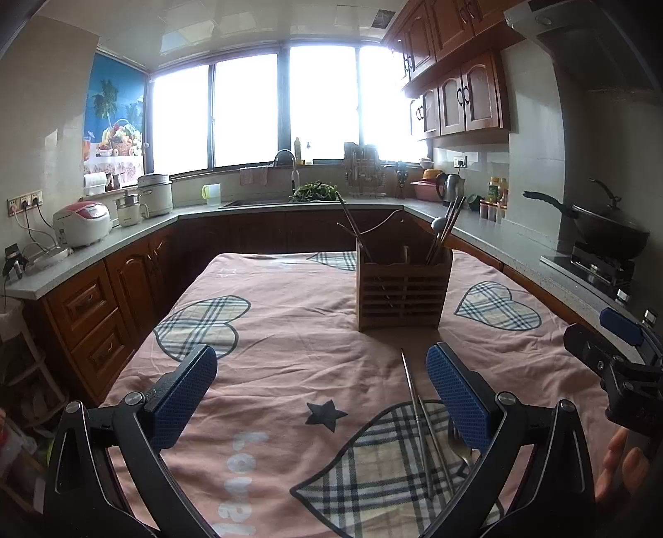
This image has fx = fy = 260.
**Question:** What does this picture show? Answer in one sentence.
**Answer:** A gripper with blue pads reaches over a cloth-covered table holding a slatted utensil holder and some loose utensils, in a kitchen with wooden cabinets.

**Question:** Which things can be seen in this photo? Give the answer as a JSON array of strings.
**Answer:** ["pink tablecloth", "slatted utensil holder", "fork", "chopsticks", "rice cooker", "wok", "gas stove", "kettle", "faucet", "leafy greens", "wooden cabinets", "windows", "range hood", "gripper"]

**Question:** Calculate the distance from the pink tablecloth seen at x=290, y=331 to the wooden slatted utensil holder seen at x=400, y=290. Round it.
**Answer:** About 0.19 meters apart.

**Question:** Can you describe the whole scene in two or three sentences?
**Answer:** A kitchen with brown wooden cabinets and pale countertops runs around a table covered in a pink cloth with plaid hearts. A slatted holder full of utensils stands on the table, with a fork and thin sticks lying in front of it between the jaws of a gripper. Bright windows line the back above the sink, a rice cooker sits on the left counter, and a wok rests on the stove at the right.

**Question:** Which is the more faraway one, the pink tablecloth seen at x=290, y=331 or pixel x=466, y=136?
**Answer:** The more distant is pixel x=466, y=136.

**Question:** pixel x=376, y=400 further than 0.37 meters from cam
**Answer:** No.

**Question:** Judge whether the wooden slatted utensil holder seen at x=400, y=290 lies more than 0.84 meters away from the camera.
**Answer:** No.

